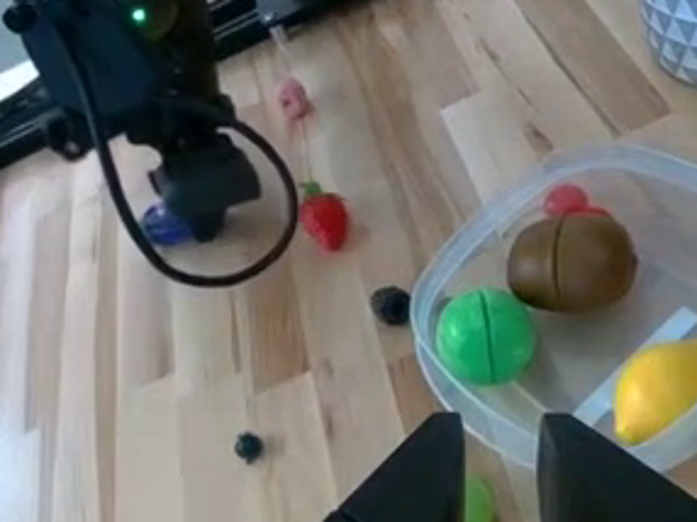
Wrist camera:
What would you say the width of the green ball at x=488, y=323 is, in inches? Approximately 1.9 inches
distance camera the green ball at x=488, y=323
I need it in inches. Approximately 14.7 inches
